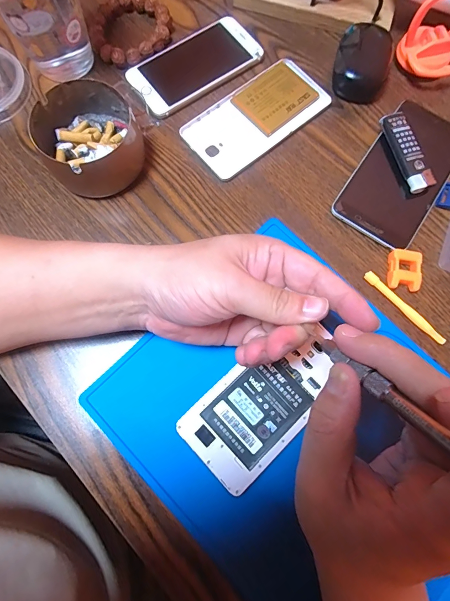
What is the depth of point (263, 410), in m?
0.262
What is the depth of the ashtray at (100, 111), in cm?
30.1
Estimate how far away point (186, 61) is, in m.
0.341
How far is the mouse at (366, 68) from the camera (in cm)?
34.2
